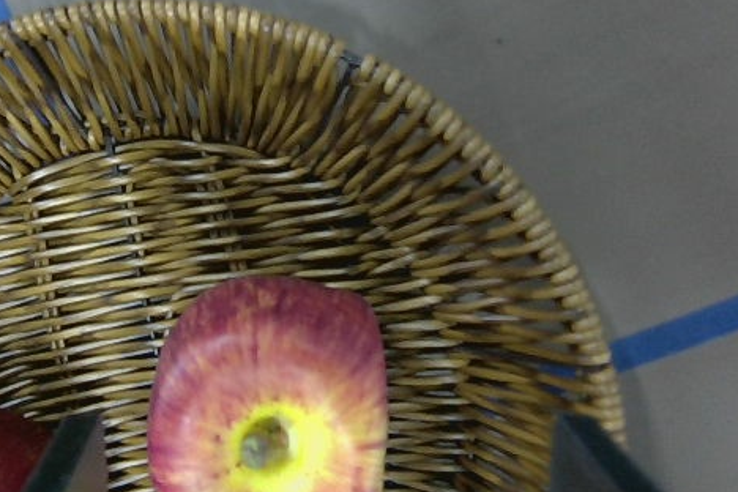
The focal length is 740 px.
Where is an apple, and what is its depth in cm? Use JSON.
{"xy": [270, 383], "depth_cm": 17.3}
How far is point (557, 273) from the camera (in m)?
0.190
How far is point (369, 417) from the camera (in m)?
0.176
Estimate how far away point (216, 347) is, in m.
0.178
